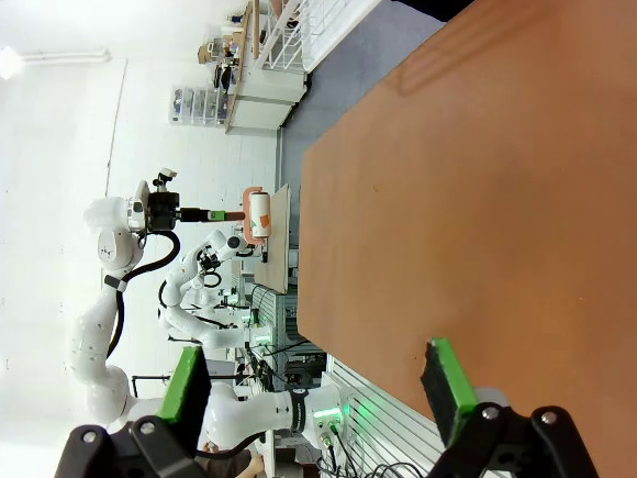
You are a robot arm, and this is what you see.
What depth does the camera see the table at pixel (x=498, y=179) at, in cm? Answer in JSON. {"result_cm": 45}
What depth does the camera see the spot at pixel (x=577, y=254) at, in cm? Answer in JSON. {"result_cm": 33}
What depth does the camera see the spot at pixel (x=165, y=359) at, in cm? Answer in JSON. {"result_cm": 358}
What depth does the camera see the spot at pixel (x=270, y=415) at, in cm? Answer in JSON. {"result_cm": 97}
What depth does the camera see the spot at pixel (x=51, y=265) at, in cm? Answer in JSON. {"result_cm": 312}
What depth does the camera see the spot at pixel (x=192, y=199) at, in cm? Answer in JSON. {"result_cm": 377}
